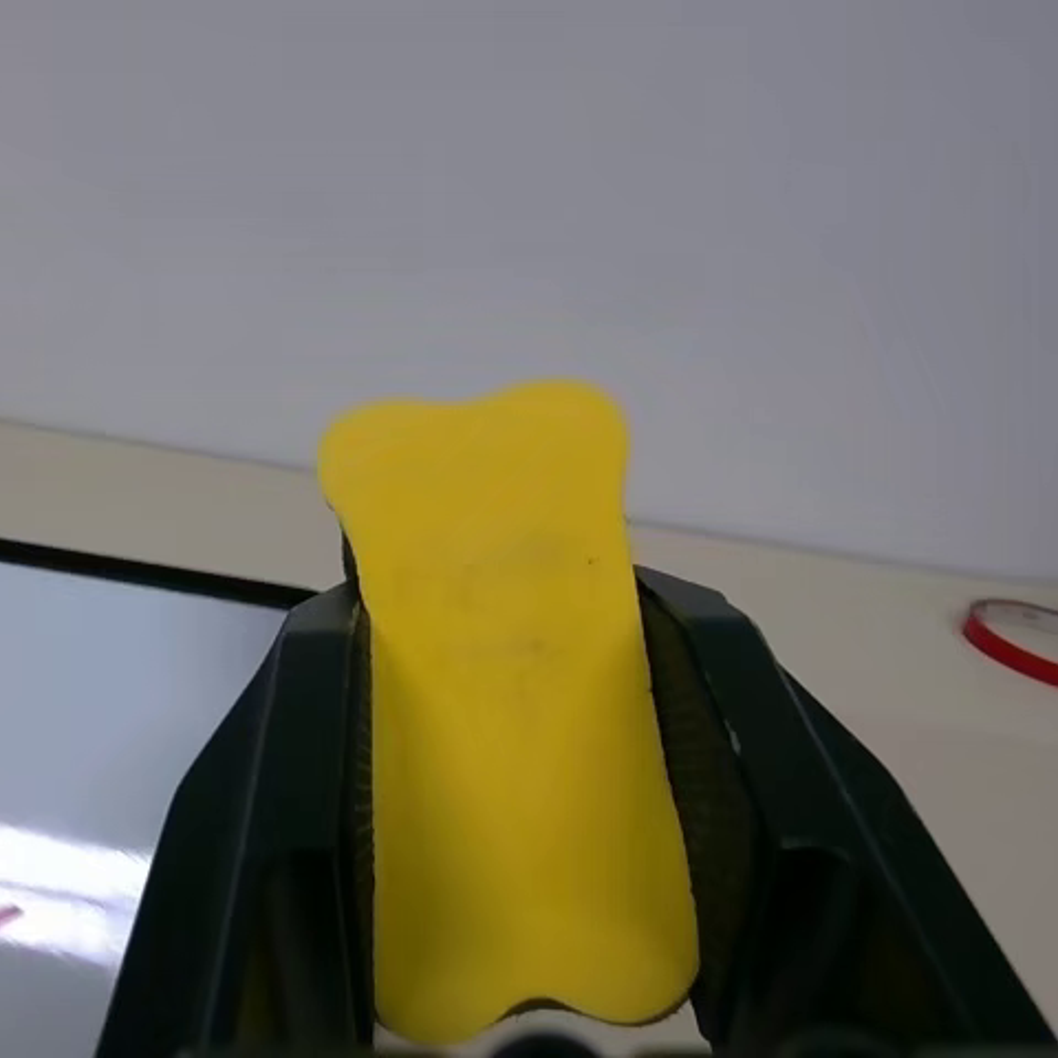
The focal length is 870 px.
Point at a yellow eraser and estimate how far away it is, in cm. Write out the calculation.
Pixel: (508, 706)
Opposite edges: (476, 400), (540, 1000)
Span in pixels = √((540 − 476)² + (1000 − 400)²) = 603 px
Physical span ≈ 6.5 cm
Distance = focal length × physical span ÷ span in pixels = 870 × 6.5 ÷ 603 = 9.4 cm
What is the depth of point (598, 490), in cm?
9.7
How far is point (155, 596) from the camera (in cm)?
15.9
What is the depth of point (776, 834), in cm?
6.2
